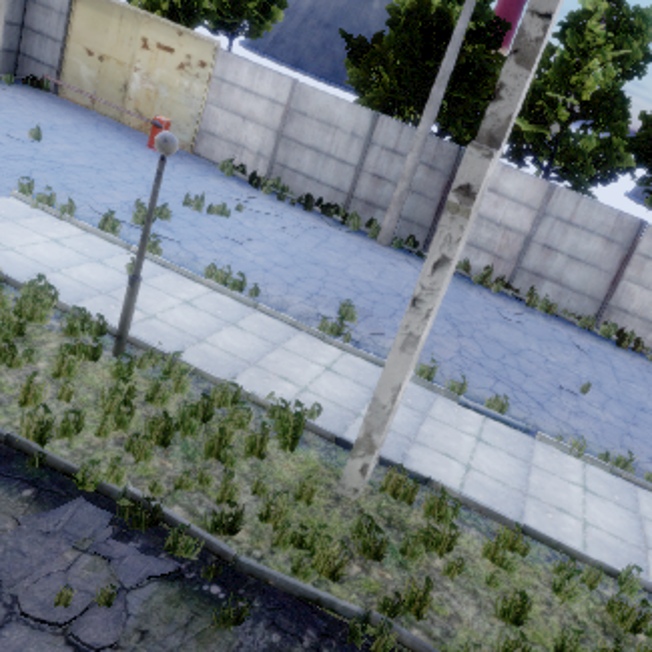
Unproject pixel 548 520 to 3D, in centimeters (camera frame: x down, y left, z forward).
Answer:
(297, -344, 952)

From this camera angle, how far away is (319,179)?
2188cm

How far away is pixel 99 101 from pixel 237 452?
56.9 ft

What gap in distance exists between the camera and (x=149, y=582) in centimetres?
673

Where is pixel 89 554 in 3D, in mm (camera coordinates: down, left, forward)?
(2255, 2276, 6855)

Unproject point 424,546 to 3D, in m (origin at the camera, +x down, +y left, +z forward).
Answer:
(2.68, -1.24, 7.82)

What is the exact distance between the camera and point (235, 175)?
2263cm

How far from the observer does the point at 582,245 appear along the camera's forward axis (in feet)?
63.0

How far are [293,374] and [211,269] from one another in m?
3.73

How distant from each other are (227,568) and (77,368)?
3903 millimetres

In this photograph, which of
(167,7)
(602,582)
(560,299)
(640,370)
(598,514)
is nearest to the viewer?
(602,582)

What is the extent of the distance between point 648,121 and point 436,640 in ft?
60.0

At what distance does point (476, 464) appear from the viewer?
10.4 m

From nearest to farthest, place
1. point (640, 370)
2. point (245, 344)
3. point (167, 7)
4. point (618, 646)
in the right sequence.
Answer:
point (618, 646), point (245, 344), point (640, 370), point (167, 7)

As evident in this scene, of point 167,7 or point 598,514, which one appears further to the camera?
point 167,7

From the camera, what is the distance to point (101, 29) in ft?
77.0

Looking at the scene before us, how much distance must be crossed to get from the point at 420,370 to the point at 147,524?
653 cm

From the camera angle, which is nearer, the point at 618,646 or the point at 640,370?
the point at 618,646

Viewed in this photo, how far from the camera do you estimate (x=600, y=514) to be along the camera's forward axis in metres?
10.1

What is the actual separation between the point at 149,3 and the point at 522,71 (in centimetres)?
3018

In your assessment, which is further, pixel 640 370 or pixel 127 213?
pixel 640 370

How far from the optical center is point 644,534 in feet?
32.2

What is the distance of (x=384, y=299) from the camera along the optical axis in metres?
16.1
